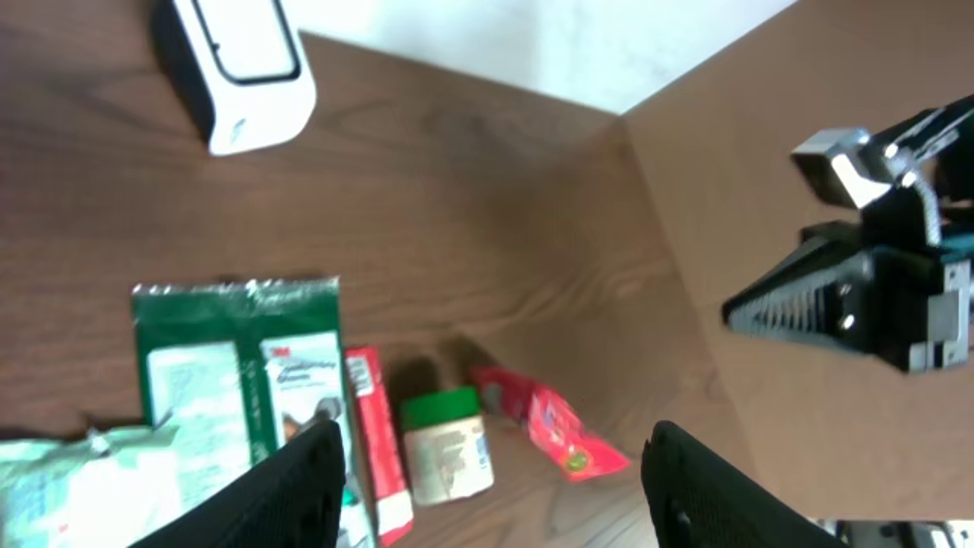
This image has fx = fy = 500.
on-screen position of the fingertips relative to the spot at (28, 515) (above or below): above
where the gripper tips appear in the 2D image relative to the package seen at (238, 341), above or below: below
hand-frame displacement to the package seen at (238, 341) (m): left: 0.181; down: 0.126; forward: 0.223
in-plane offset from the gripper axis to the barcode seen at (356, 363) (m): left: 0.113; down: 0.177
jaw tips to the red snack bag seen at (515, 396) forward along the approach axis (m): 0.286
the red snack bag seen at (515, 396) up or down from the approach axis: down
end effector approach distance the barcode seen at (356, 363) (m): 0.269
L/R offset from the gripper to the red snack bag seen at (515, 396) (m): right: 0.021
